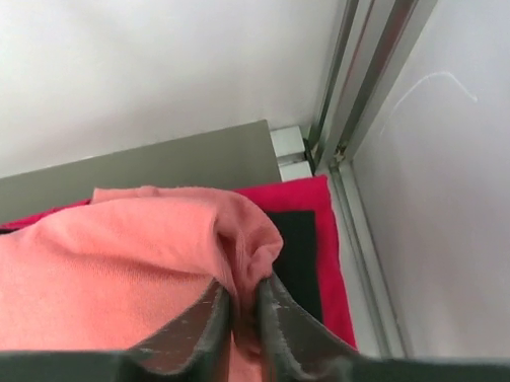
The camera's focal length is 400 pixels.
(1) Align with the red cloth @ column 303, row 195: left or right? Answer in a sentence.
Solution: The side of the gripper that the red cloth @ column 303, row 195 is on is the right.
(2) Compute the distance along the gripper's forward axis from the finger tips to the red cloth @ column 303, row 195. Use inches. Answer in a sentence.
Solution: The forward offset of the red cloth @ column 303, row 195 from the gripper's fingertips along the gripper's pointing direction is 3.1 in.
